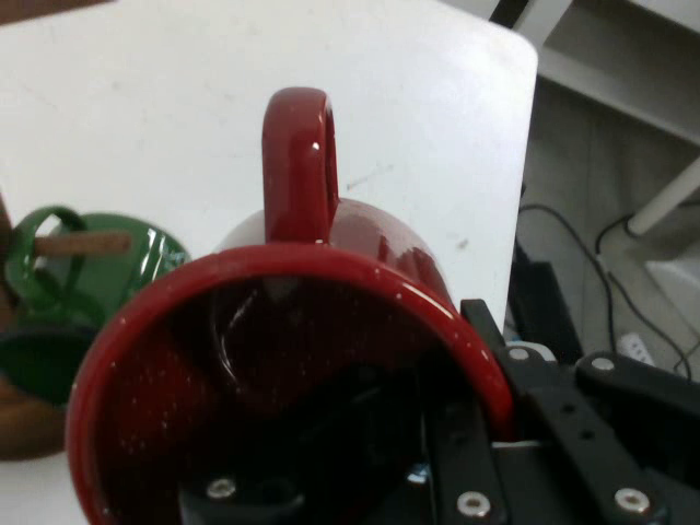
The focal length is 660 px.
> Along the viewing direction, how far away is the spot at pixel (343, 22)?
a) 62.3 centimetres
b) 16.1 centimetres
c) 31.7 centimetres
a
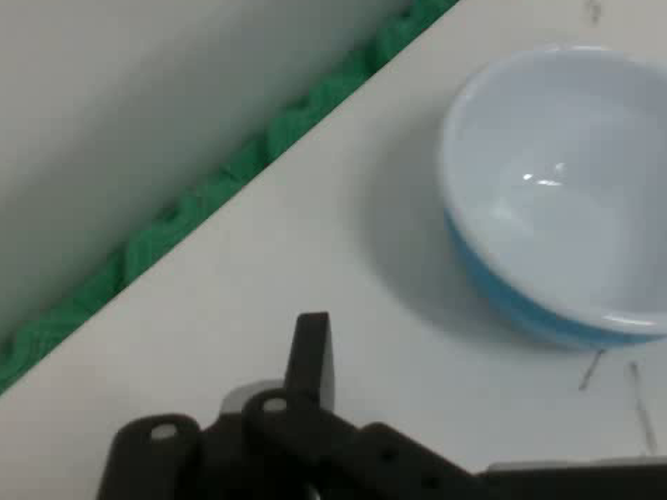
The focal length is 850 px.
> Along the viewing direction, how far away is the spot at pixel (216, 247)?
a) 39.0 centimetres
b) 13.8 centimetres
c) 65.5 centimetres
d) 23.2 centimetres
a
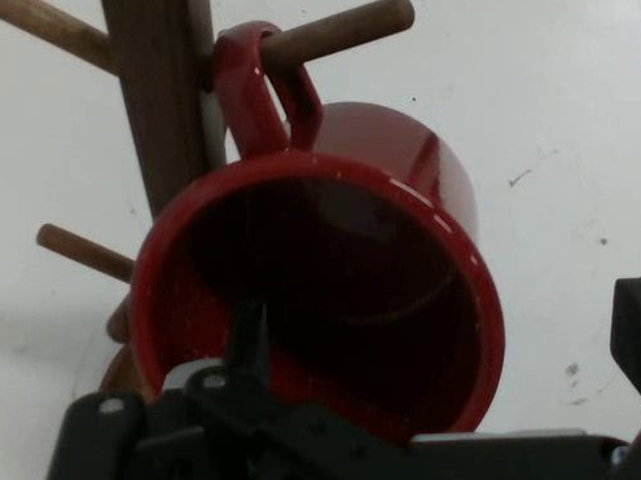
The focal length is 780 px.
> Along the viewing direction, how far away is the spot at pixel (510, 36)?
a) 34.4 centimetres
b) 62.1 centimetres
b
